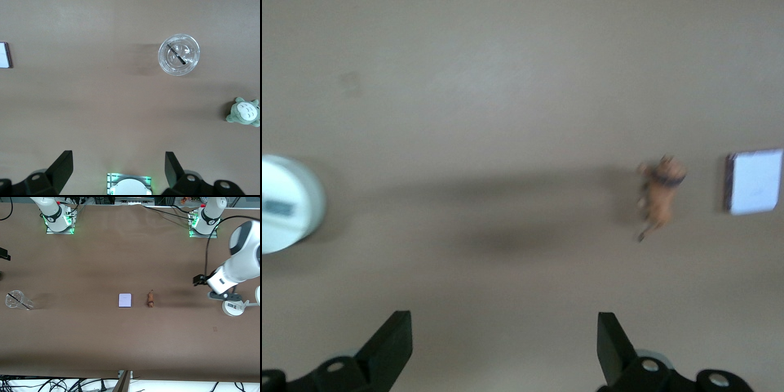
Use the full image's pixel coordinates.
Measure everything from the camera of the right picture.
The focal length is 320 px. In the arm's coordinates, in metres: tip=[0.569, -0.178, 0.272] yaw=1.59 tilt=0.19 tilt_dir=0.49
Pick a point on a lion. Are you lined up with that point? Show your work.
Lion: pixel (660, 194)
Going straight down, the gripper lands at: (499, 193)
Error right in the picture: about 0.207 m
Error up in the picture: about 0.001 m
Picture right, in the arm's axes = (cos(yaw), sin(yaw)) = (cos(1.59), sin(1.59)) = (-0.019, 1.000)
Picture up, in the arm's axes = (-sin(yaw), cos(yaw)) = (-1.000, -0.019)
Move = error right * picture right + error up * picture up = 0.207 * (-0.019, 1.000) + 0.001 * (-1.000, -0.019) = (-0.005, 0.207) m
Target = tip + move = (0.569, -0.178) + (-0.005, 0.207) = (0.564, 0.029) m
Distance to move = sqrt((-0.005)^2 + 0.207^2) = 0.207 m
Lined up (within 0.02 m)? 0.207 >= 0.02, so no
